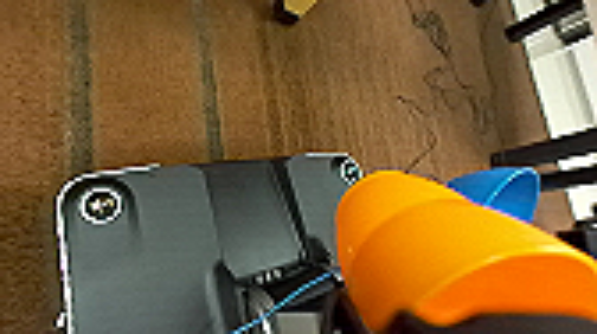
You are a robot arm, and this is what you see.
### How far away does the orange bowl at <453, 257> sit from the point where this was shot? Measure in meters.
0.110 meters

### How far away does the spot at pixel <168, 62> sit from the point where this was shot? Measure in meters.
0.893 meters

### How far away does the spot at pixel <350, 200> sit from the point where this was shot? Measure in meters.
0.175 meters

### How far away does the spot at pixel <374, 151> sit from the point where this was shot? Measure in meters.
1.346 meters

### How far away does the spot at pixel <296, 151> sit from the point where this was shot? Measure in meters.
1.087 meters

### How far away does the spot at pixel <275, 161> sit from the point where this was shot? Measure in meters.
0.739 meters

